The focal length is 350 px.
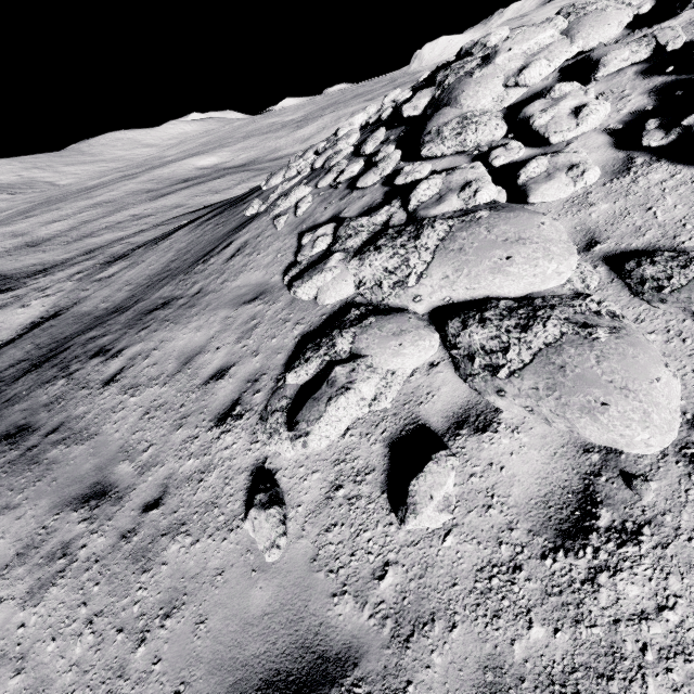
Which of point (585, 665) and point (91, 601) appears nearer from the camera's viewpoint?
point (585, 665)

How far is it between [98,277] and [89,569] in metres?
20.0

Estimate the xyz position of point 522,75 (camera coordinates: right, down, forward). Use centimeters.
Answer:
(307, -476, 608)

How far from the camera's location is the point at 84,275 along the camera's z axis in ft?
70.3

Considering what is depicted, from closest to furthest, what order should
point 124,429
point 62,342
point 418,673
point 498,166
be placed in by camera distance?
point 418,673 → point 498,166 → point 124,429 → point 62,342

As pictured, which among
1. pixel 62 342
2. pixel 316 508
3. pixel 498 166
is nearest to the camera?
pixel 316 508

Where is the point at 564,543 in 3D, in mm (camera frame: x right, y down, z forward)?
(1522, 1378, 2430)

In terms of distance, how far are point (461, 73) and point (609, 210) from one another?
5.48 meters

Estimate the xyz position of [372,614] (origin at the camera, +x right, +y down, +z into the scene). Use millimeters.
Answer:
(196, 2058, 2672)

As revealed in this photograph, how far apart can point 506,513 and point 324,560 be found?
63.6 inches

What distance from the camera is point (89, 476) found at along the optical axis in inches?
208

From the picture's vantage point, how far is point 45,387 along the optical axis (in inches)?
343

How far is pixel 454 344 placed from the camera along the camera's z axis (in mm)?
3699

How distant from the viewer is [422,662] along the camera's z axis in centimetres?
236

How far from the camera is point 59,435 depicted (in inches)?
261

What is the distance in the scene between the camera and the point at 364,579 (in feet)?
9.38

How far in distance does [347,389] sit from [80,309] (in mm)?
16936

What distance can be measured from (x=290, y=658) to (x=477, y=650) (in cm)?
142

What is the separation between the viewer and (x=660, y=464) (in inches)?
96.4

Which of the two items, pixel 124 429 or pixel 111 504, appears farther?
pixel 124 429

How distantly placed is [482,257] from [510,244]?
1.03ft

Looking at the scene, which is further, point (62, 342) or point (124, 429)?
point (62, 342)

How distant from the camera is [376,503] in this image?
3188 millimetres
